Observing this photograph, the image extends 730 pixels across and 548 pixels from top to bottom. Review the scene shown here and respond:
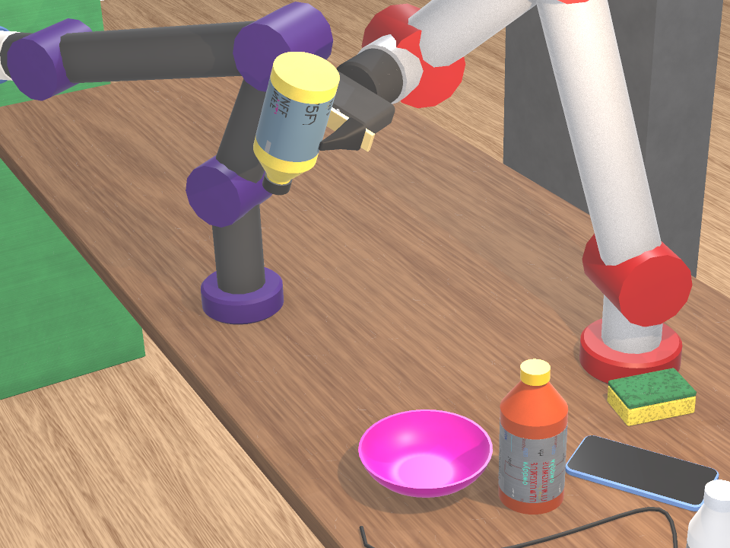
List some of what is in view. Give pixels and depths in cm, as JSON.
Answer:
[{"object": "sponge", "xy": [651, 396], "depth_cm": 152.9}, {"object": "bowl", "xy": [425, 452], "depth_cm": 149.2}]

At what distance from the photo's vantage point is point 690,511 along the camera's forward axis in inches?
54.90

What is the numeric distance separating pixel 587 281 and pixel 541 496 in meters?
0.511

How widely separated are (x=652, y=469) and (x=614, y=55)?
1.459 feet

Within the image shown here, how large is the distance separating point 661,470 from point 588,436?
0.095 m

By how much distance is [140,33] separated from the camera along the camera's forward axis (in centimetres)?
166.1

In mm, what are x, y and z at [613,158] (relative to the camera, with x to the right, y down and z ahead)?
(271, -126, 1467)

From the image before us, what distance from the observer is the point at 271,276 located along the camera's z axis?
180.1cm

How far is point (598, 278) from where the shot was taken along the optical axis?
5.204ft

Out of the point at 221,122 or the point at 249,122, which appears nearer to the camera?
the point at 249,122

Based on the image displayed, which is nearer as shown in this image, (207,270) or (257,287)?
(257,287)

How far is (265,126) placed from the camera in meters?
1.352

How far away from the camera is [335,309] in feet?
5.866

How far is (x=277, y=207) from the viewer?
207.2 cm

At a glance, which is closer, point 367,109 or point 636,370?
point 367,109

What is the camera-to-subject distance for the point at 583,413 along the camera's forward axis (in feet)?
5.106

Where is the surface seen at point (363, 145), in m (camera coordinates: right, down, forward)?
(-0.002, -0.134, 1.403)

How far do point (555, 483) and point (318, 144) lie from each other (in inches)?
16.78
